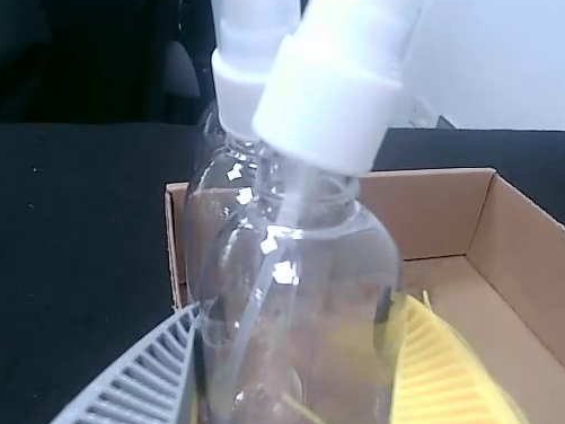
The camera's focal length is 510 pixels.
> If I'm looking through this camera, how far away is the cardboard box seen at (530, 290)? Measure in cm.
24.1 centimeters
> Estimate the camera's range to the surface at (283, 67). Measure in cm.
8.4 centimeters
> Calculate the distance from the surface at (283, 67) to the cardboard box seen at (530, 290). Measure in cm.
20.5 centimeters
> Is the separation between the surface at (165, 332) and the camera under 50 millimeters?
Nope
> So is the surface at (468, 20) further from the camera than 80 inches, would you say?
Nope
